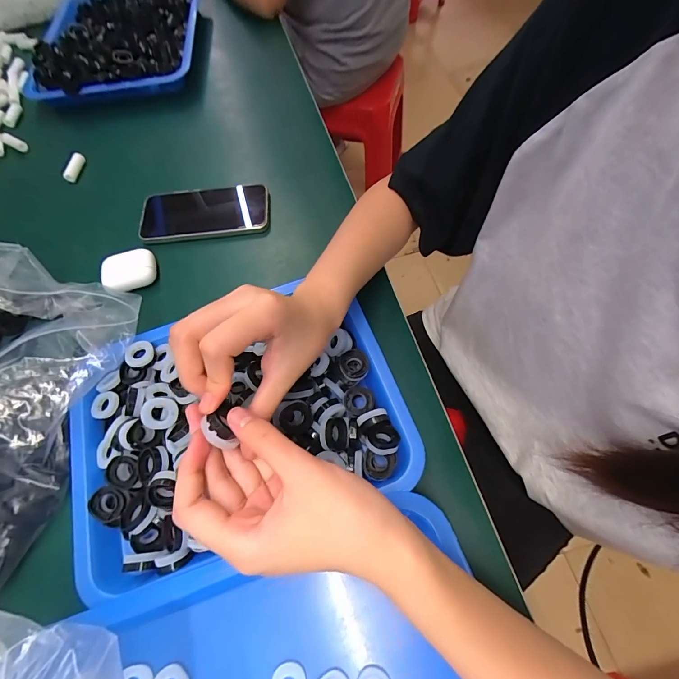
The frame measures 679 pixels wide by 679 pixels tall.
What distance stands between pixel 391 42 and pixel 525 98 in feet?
2.996

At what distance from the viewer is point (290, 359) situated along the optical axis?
0.233 m

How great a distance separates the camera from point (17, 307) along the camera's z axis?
381 millimetres

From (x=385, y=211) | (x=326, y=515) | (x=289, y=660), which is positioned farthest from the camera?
(x=385, y=211)

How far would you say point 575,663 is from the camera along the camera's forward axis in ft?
0.684

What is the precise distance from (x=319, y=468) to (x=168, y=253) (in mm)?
358

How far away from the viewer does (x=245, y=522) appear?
0.184 m

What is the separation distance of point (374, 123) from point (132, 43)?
26.88 inches

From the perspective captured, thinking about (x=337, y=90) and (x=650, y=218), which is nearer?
(x=650, y=218)

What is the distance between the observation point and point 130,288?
0.399 m

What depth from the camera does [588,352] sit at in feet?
0.892

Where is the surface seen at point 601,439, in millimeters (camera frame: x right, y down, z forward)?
(219, 84, 296)

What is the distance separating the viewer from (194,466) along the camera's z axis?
0.195 metres

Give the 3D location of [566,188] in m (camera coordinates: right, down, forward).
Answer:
(0.151, -0.100, 0.236)

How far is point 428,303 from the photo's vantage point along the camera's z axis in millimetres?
683

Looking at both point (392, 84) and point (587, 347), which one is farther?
point (392, 84)

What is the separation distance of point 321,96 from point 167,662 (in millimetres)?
1106

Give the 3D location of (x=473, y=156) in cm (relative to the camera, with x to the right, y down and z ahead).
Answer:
(10.6, -14.5, 28.2)

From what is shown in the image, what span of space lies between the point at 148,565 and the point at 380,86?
121.6cm

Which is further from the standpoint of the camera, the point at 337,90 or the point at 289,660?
the point at 337,90

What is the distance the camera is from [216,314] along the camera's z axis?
0.671 feet

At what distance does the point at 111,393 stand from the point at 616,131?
1.391 feet

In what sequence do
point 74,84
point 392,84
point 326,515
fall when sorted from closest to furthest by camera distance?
1. point 326,515
2. point 74,84
3. point 392,84
